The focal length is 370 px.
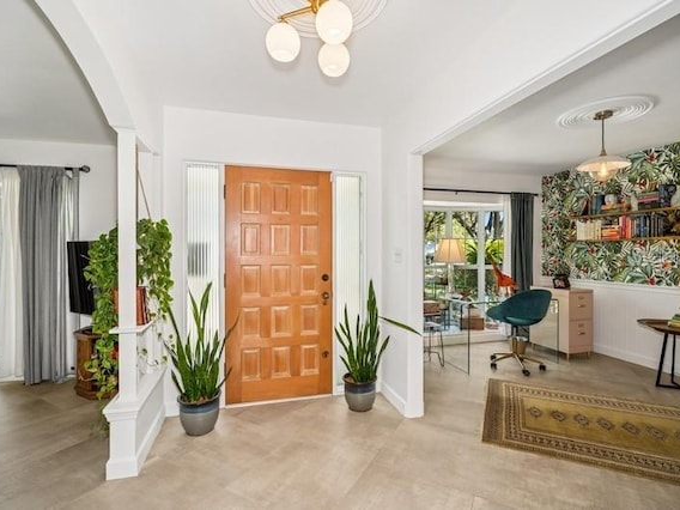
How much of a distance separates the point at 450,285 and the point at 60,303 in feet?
15.9

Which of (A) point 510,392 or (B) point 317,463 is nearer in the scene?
(B) point 317,463

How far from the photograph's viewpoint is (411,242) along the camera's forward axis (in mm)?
2947

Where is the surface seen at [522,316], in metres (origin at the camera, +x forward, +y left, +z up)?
(4.24, -2.09, -0.71)

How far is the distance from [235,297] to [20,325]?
2473 mm

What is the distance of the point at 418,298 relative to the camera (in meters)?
2.97

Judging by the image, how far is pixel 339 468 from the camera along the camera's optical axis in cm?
227

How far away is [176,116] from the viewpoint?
299cm

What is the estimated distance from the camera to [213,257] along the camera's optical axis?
123 inches

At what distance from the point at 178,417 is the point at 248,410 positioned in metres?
0.53

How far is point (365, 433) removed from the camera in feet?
8.83

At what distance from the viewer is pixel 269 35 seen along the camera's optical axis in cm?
150

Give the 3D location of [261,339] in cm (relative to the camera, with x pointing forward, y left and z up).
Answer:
(324, 69, -74)

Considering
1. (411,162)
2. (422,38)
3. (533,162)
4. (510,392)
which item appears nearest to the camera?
(422,38)

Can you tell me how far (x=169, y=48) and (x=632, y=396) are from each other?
4644 millimetres

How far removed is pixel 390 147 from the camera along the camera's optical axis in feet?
10.7

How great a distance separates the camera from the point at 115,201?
13.3 ft

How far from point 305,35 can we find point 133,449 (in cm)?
256

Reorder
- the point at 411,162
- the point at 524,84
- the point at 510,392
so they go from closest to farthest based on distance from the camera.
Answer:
the point at 524,84, the point at 411,162, the point at 510,392

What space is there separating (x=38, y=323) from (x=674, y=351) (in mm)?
6503

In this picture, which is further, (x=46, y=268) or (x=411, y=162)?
(x=46, y=268)

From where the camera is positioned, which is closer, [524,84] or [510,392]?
[524,84]

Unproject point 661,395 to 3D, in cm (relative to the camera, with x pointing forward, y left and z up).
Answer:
(345, -299, -131)
